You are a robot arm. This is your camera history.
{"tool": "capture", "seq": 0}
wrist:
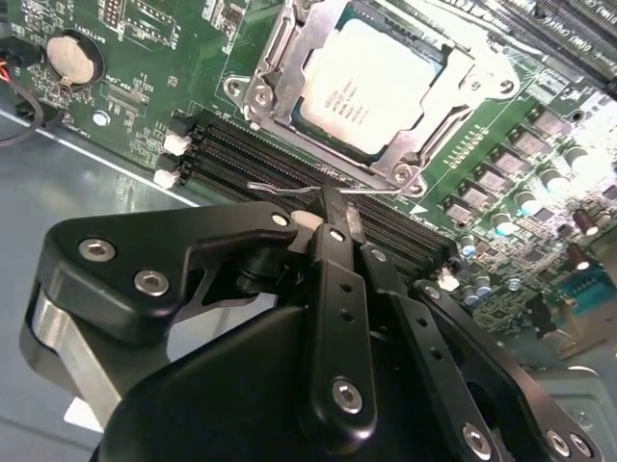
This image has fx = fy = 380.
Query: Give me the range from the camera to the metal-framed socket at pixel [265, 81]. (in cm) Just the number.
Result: 15.6
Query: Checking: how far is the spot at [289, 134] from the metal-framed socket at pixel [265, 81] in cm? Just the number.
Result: 2.6
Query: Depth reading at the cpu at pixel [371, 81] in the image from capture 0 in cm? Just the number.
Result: 14.7
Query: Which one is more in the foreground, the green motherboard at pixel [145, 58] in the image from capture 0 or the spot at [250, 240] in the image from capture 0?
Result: spot at [250, 240] in the image from capture 0
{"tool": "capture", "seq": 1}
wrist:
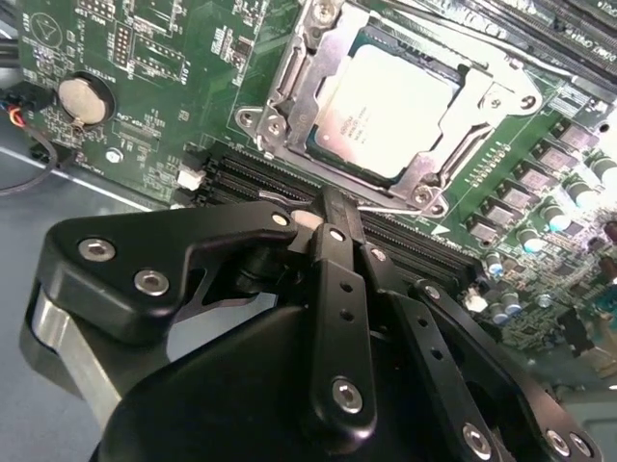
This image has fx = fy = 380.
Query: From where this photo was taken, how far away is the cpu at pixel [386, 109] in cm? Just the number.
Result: 14.5
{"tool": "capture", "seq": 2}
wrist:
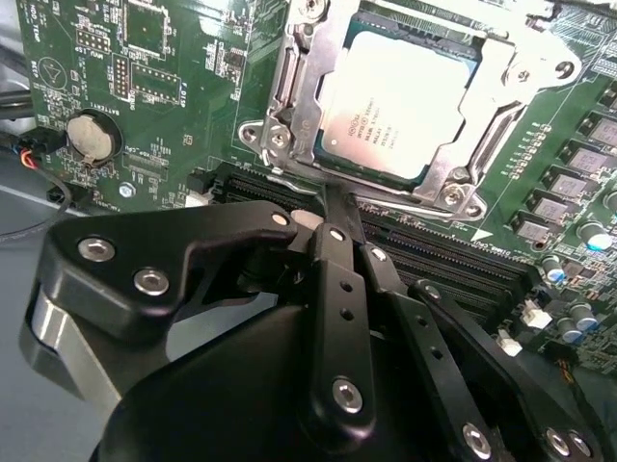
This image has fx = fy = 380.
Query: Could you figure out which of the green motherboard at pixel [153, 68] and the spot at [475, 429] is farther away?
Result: green motherboard at pixel [153, 68]
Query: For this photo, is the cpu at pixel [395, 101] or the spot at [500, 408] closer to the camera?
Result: spot at [500, 408]
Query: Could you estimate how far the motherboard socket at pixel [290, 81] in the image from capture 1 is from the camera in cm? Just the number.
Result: 14.4
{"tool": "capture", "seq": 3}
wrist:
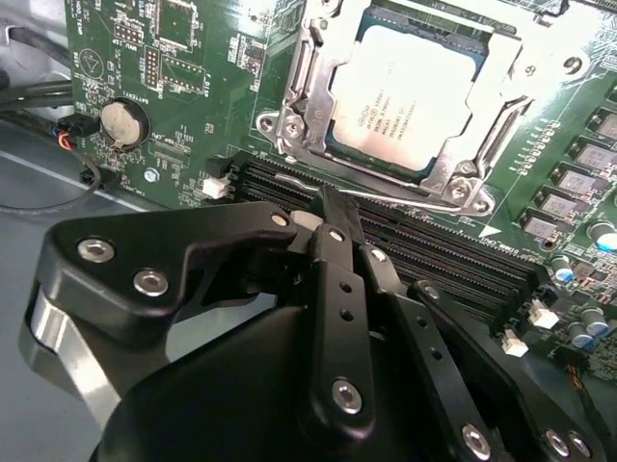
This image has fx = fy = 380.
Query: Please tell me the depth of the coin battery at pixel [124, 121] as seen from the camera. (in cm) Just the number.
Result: 17.4
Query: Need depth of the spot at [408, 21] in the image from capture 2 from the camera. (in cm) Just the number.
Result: 11.7
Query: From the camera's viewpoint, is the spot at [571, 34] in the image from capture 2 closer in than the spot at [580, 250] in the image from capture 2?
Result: yep
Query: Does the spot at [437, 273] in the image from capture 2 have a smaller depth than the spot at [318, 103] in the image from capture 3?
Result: nope
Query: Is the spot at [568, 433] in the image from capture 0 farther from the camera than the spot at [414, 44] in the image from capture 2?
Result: nope
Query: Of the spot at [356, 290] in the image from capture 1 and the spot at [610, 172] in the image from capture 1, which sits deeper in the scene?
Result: spot at [610, 172] in the image from capture 1
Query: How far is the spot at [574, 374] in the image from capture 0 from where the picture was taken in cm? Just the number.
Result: 18.6
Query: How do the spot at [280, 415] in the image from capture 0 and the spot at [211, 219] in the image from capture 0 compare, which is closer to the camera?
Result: spot at [280, 415] in the image from capture 0
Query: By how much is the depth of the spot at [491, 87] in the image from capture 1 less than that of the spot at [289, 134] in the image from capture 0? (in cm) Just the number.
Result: 3.5
